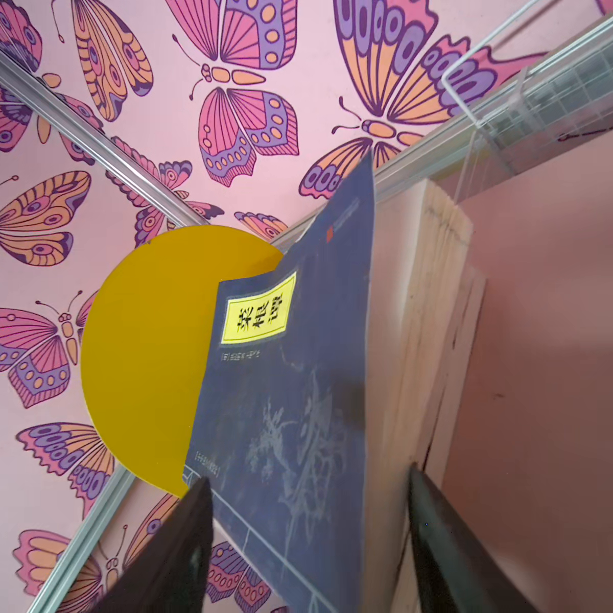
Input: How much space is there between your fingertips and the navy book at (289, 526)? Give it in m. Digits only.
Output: 0.019
